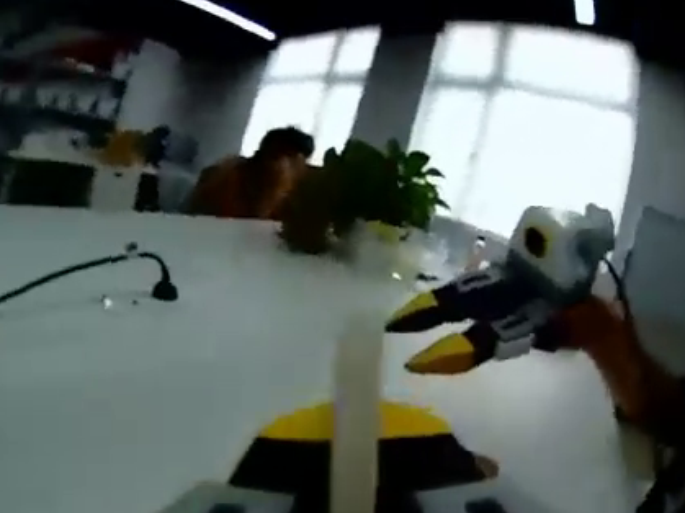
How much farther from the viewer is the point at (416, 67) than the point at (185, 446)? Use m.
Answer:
2.55m
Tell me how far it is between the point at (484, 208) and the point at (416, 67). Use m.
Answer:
1.47m
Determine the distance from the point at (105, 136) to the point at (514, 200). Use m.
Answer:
3.44m
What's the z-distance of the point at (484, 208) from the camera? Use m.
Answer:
2.49m
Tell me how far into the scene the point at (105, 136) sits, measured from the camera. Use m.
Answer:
2.34m
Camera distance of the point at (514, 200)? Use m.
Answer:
2.35m
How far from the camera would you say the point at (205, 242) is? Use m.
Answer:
0.86m
